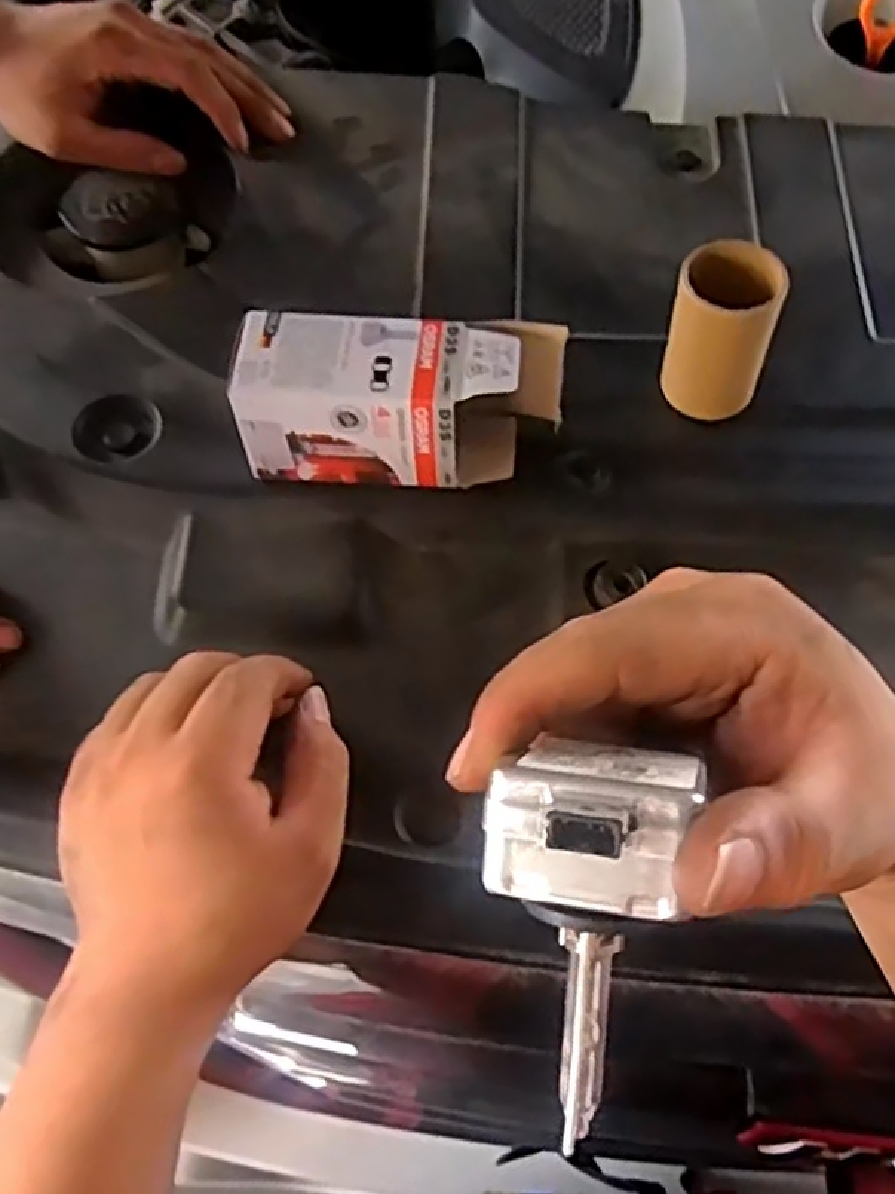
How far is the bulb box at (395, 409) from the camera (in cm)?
39.0
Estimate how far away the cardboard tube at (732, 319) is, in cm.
40.1
